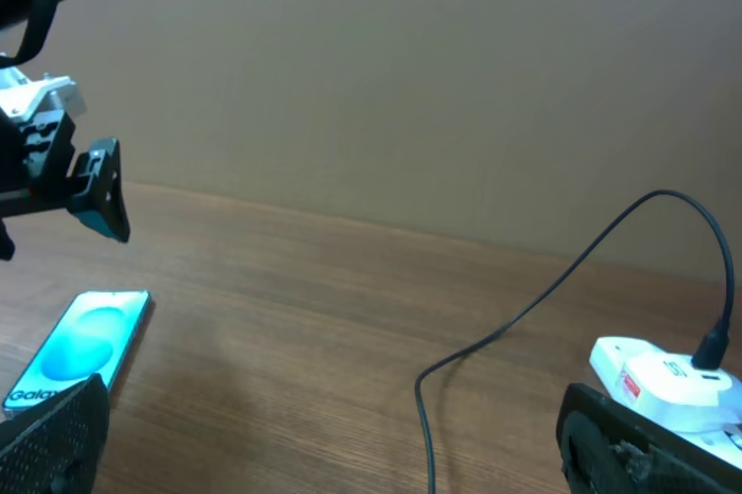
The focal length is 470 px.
<question>Check the distance from my fingertips to the socket at [669, 386].</question>
<answer>around 305 mm</answer>
